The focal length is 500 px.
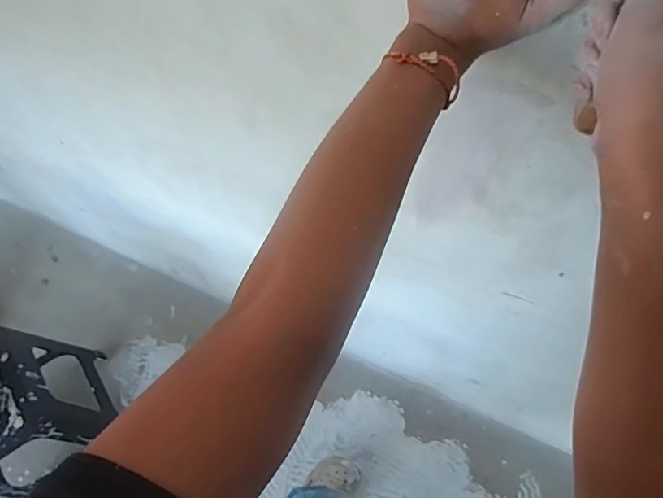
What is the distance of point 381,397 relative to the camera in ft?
4.665

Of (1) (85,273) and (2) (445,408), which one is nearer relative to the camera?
(2) (445,408)

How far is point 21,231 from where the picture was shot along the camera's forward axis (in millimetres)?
1670

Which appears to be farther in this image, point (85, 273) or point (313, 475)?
point (85, 273)

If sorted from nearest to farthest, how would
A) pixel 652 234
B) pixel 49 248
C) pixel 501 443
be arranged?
pixel 652 234, pixel 501 443, pixel 49 248

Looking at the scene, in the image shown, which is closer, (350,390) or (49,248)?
(350,390)

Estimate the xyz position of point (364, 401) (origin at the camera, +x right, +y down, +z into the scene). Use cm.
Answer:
(9.4, 44.1, 141.8)

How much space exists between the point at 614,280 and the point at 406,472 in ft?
3.902

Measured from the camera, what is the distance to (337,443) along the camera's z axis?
1376 millimetres

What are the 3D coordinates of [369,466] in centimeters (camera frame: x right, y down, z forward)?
(10.4, 60.3, 135.7)

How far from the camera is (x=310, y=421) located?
4.602 ft

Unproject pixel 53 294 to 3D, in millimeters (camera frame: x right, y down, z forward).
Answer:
(-940, 155, 1647)

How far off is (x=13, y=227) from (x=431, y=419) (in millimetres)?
1512

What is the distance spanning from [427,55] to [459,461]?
1246mm

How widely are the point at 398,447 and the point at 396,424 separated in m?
0.062

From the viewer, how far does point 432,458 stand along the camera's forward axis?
1.352 meters

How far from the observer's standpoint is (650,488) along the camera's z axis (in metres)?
0.300

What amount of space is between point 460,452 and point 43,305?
4.575 feet

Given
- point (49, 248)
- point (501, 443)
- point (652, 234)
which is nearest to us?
point (652, 234)

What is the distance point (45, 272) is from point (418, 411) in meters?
1.274

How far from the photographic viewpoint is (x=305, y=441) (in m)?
1.370

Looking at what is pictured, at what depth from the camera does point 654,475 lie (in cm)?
29.9

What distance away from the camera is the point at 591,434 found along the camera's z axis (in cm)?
34.5
